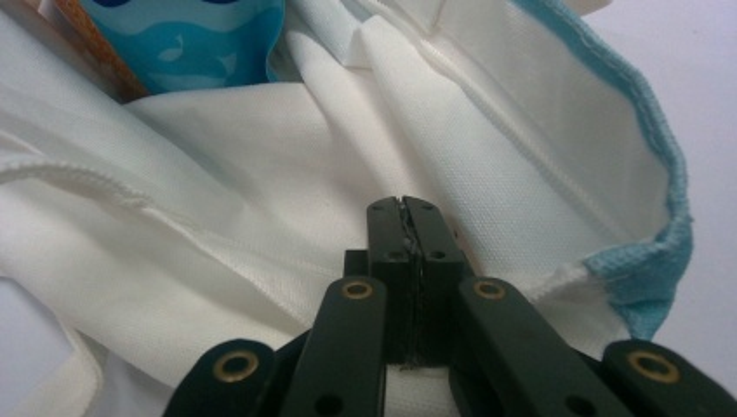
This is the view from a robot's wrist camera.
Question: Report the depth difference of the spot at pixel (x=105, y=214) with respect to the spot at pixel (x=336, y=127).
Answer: -1.0 inches.

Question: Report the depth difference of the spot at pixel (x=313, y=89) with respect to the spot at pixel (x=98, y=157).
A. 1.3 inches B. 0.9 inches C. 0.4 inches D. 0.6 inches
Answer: A.

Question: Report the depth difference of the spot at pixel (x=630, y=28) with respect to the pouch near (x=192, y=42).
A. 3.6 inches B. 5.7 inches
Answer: A.

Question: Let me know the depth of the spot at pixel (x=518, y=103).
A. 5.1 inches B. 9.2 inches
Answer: A.

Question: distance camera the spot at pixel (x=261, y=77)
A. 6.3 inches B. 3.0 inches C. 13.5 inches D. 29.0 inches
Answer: A.

